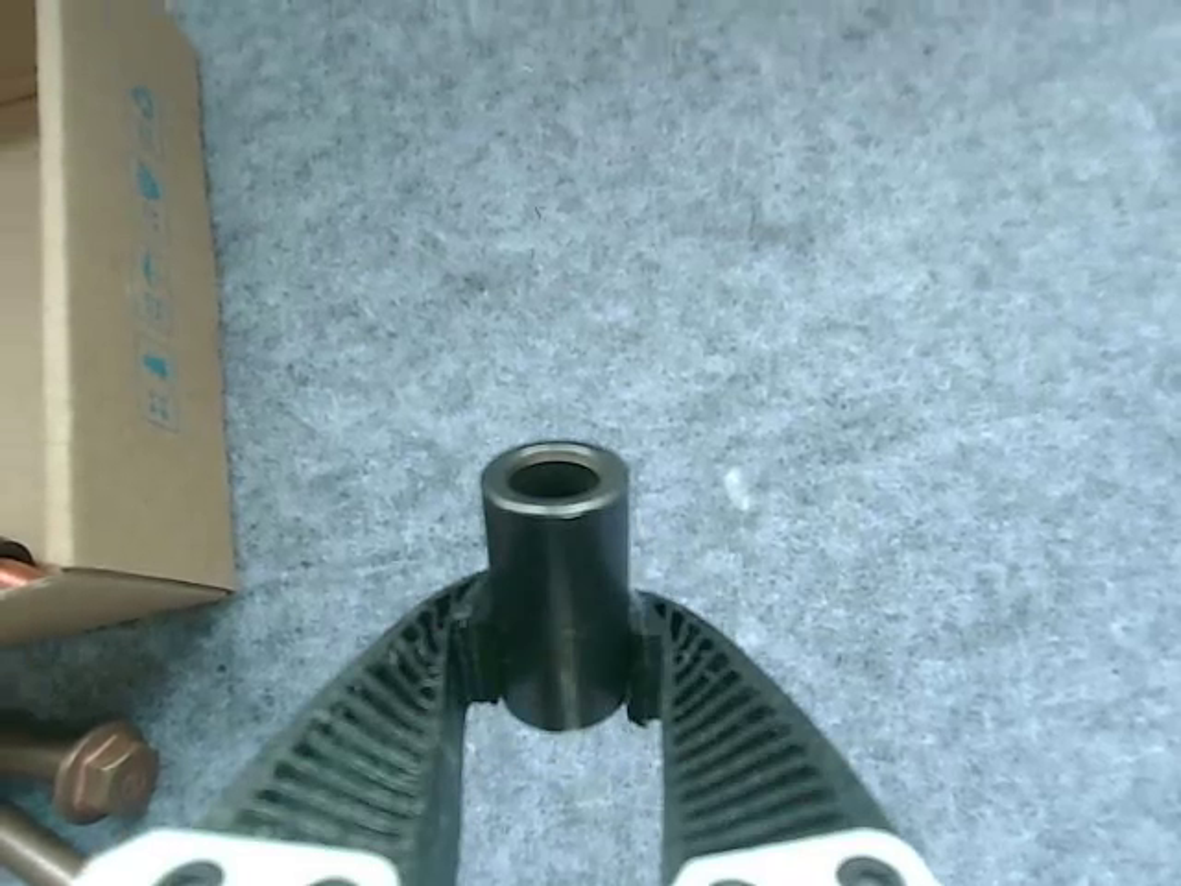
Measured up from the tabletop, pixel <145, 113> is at 2.7 centimetres.
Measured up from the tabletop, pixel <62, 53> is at 5.2 centimetres.
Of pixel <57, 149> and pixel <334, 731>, pixel <57, 149> is lower.
